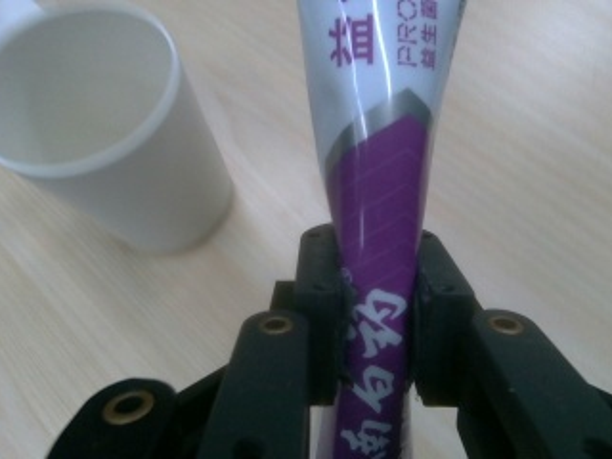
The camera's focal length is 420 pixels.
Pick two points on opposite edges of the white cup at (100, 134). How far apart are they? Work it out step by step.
True span ≈ 7.4 cm
Edge pixels: (61, 198), (166, 31)
Span in the image = √((166 − 61)² + (198 − 31)²) = 197 px
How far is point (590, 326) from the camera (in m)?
0.208
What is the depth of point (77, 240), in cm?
23.1
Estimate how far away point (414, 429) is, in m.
0.194
